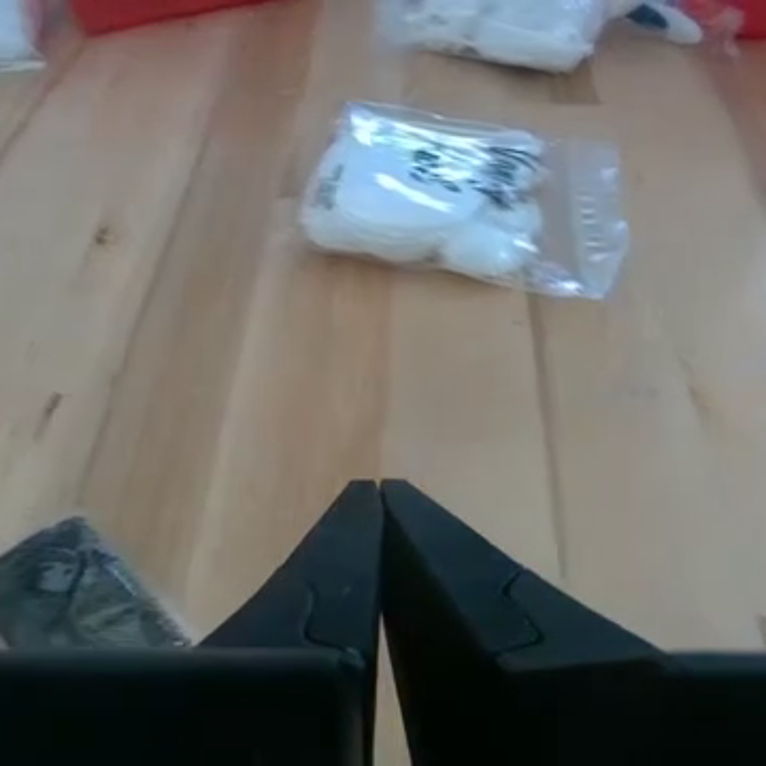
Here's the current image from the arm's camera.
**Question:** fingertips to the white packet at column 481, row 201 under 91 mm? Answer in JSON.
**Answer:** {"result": false}

